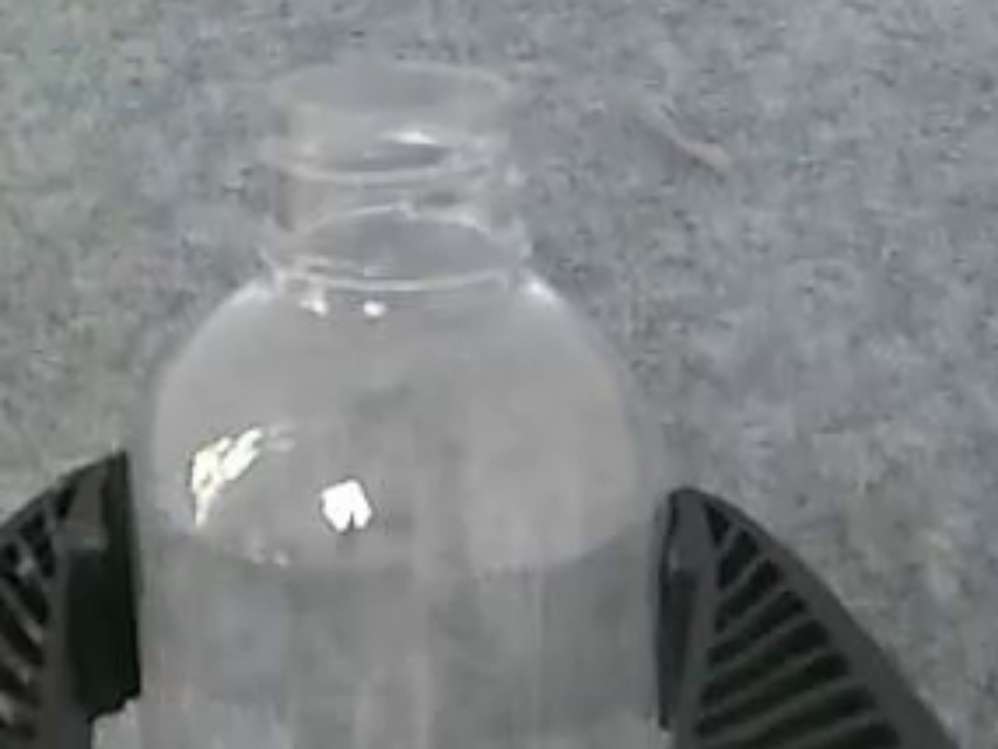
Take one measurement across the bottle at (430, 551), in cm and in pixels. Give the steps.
Physical span ≈ 4.1 cm
Opposite edges: (142, 555), (653, 548)
Apparent span = sqrt((653 - 142)^2 + (555 - 548)^2) = 511 px
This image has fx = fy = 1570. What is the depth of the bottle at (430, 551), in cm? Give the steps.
Depth = focal length * physical span / apparent span = 1570 * 4.1 / 511 = 12.6 cm
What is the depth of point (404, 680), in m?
0.12
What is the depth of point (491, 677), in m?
0.12
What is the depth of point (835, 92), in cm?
36.0
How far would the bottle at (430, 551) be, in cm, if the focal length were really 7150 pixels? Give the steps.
Depth = focal length * physical span / apparent span = 7150 * 4.1 / 511 = 57.4 cm
